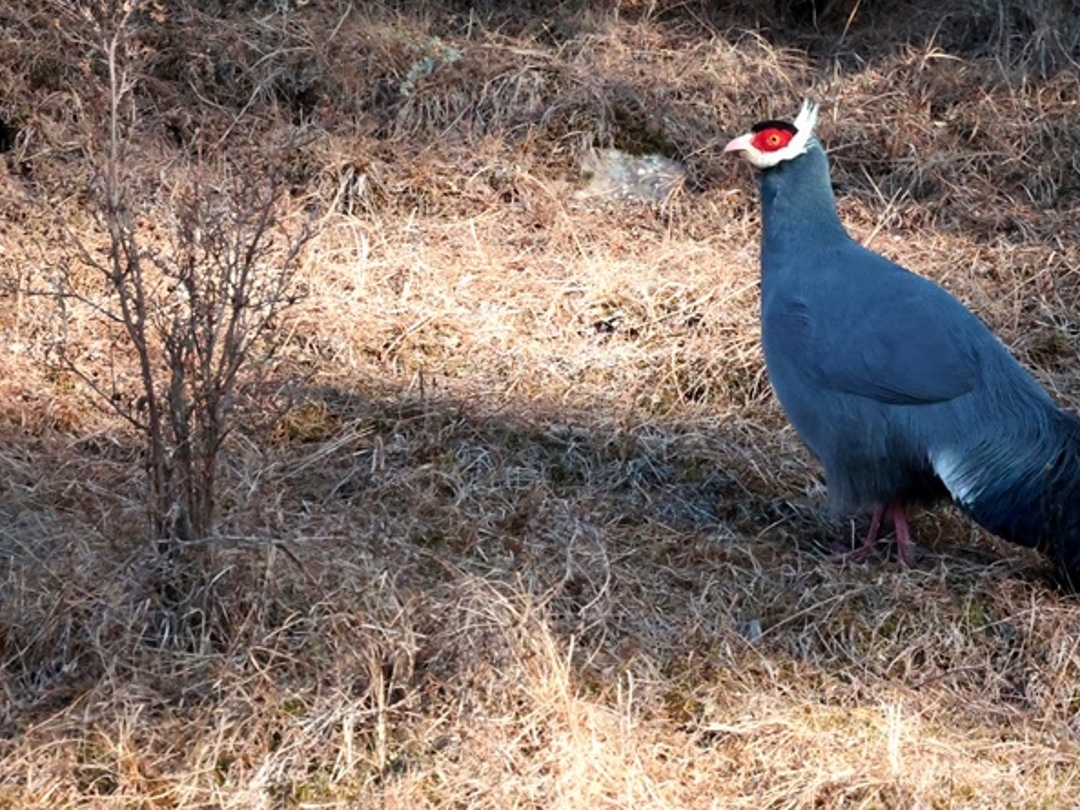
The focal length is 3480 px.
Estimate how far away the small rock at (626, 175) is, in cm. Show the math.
Endpoints: (579, 172), (685, 178)
True size ≈ 36.4 cm
Size in pixels = √((685 − 579)² + (178 − 172)²) = 106 px
Depth = focal length × true size / size in pixels = 3480 × 36.4 / 106 = 1195.0 cm
